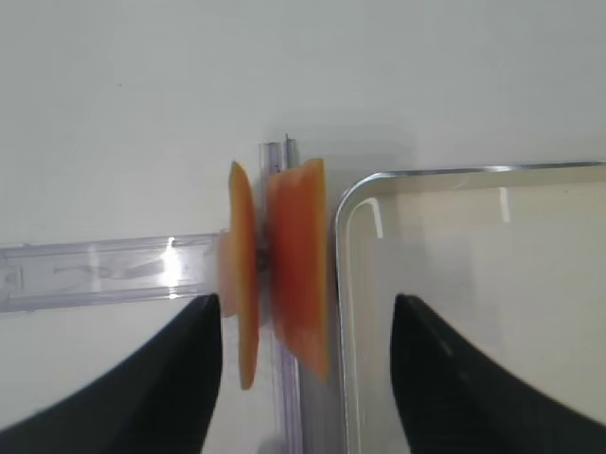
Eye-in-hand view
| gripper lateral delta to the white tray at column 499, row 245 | 11.6 cm to the right |
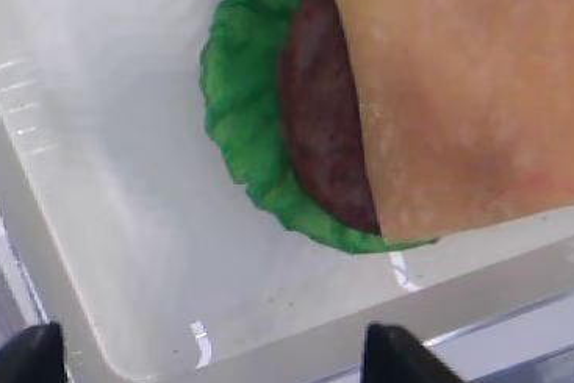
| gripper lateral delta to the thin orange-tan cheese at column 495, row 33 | 8.0 cm to the right |
